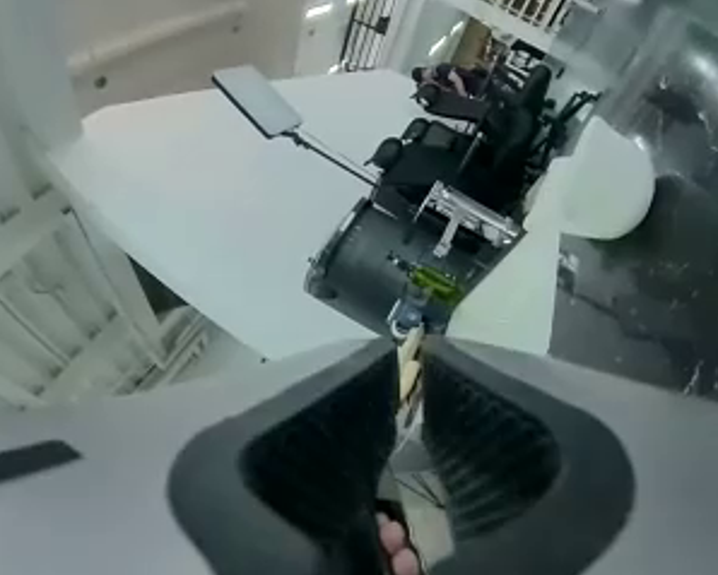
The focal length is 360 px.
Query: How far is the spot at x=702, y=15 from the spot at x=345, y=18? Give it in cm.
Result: 669.2 cm
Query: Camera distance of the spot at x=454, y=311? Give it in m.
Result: 0.901 m
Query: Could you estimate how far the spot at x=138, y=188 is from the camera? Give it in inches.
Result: 63.9 in
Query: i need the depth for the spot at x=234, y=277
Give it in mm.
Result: 1634 mm
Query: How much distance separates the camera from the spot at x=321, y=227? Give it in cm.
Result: 208.7 cm
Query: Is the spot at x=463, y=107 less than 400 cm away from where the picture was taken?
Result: yes
